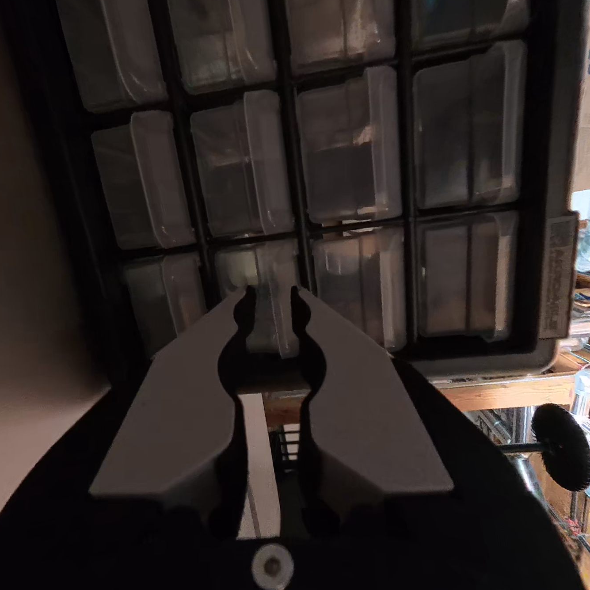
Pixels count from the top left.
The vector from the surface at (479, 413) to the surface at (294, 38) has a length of 533 centimetres.
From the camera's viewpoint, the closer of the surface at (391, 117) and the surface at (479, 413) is the surface at (391, 117).
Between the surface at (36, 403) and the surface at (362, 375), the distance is 13 centimetres.
